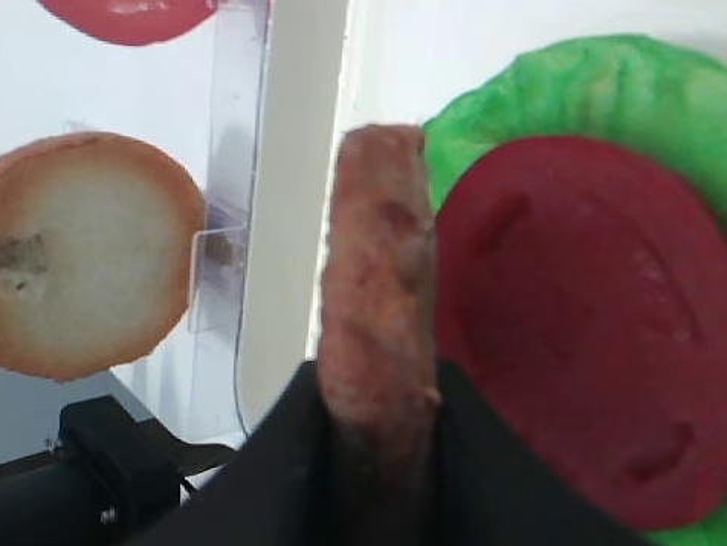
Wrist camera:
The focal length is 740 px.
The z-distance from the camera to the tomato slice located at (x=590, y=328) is 152 millimetres.
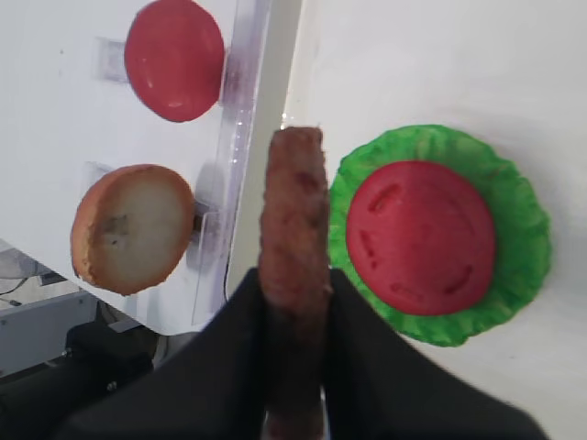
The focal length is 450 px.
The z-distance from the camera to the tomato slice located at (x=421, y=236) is 238 millimetres.
